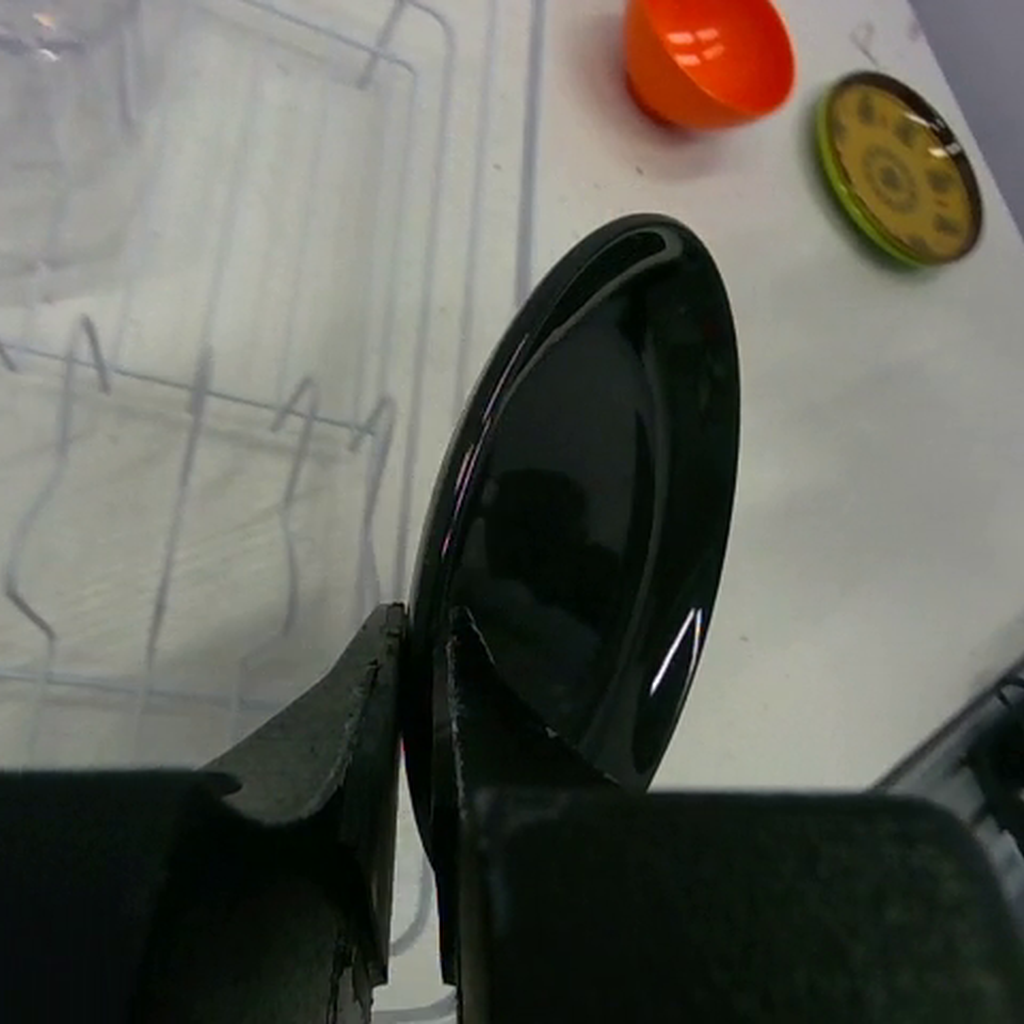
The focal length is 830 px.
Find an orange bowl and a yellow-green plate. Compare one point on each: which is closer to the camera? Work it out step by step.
Orange bowl: pixel (711, 62), depth ~ 49.3 cm
Yellow-green plate: pixel (897, 165), depth ~ 59.0 cm
Compare the depths: 49.3 < 59.0
Closer to the camera: orange bowl
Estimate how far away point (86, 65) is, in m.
0.344
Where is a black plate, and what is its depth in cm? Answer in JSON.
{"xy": [583, 496], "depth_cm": 20.7}
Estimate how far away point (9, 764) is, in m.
0.271
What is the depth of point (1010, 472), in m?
0.576
